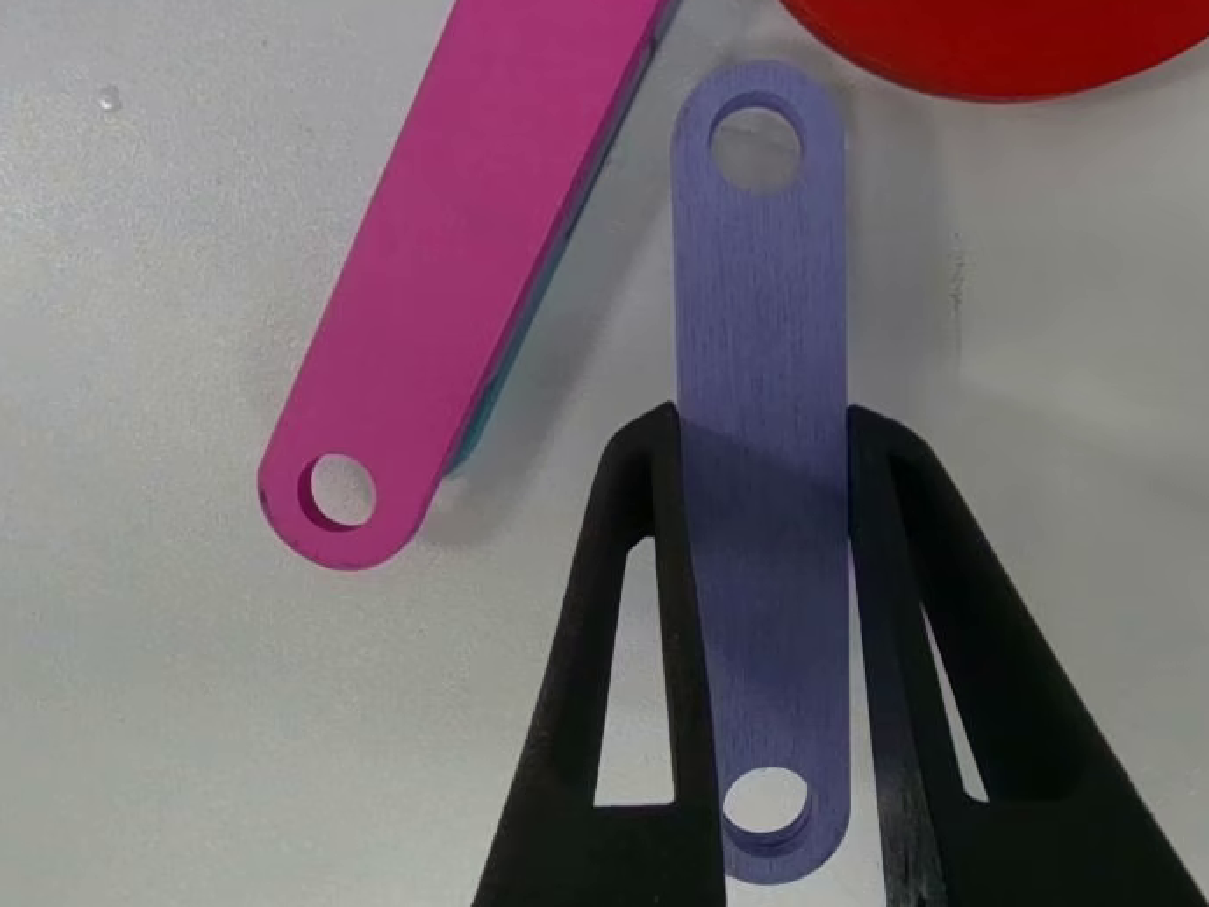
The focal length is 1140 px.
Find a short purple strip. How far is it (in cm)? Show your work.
Location: (758, 274)
Edges: (758, 60), (763, 885)
Apparent size = √((763 − 758)² + (885 − 60)²) = 825 px
True size ≈ 9.4 cm
Distance = focal length × true size / apparent size = 1140 × 9.4 / 825 = 13.0 cm
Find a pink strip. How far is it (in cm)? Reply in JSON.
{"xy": [502, 185], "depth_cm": 12.6}
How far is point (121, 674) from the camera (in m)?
0.157
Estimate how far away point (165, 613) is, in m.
0.154
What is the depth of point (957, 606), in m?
0.104
